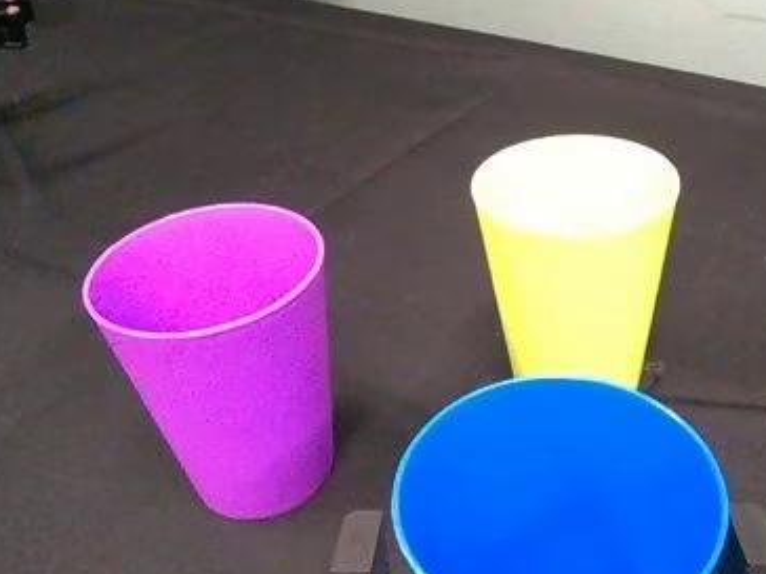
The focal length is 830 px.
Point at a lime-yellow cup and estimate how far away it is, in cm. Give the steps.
Location: (575, 259)
Opposite edges: (482, 247), (664, 267)
Size in pixels = sqrt((664 - 482)**2 + (267 - 247)**2) = 183 px
Physical size ~ 5.6 cm
Distance from the camera = focal length * physical size / size in pixels = 830 * 5.6 / 183 = 25.4 cm
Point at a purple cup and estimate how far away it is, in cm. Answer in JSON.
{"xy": [222, 352], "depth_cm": 20.5}
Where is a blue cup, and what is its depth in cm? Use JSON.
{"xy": [560, 469], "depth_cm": 18.4}
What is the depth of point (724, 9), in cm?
77.1
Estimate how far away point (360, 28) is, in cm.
62.7
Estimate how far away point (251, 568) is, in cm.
24.1
